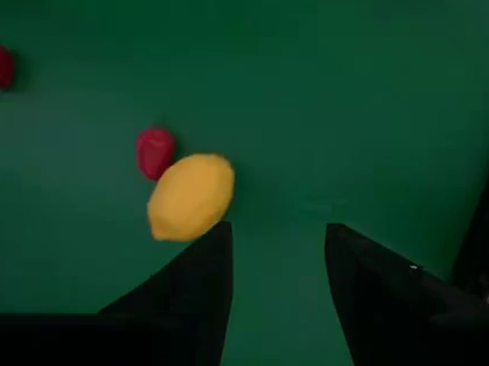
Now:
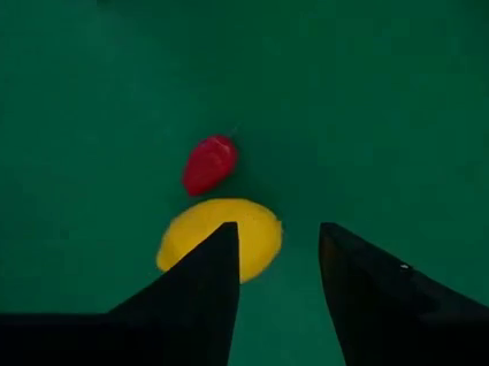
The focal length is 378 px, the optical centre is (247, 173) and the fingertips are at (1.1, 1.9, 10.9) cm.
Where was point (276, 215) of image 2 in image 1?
[223, 156]
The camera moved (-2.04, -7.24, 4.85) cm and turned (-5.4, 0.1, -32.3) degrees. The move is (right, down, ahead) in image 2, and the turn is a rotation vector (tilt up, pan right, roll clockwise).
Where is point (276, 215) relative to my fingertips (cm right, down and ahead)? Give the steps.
In image 1: (223, 156)
Lens distortion: small
Corrected for the turn = (223, 156) rotated by (5.4, -0.1, 32.3) degrees = (245, 111)
Shift in y = 111 - 215 = -104 px
Pixels from centre = 111 - 173 = -62 px
Depth = (focal length * move down - pixels from centre * move ahead) / shift = (378 * (-7.24) - (-62) * 4.85) / (-104) = (-2736.72 - (-300.7)) / (-104) = -2436.02 / (-104) = 23.4 cm
Right of the camera = (x - centre x) * depth / focal length = (276 - 247) * 23.4 / 378 = 1.8 cm
Down from the camera = (y - centre y) * depth / focal length = (215 - 173) * 23.4 / 378 = 2.6 cm
From the fingertips = (right, down, depth) - fingertips = (1.8, 2.6, 23.4) - (1.1, 1.9, 10.9) = (0.7, 0.7, 12.5) cm
Is that point where the fingertips would close? no
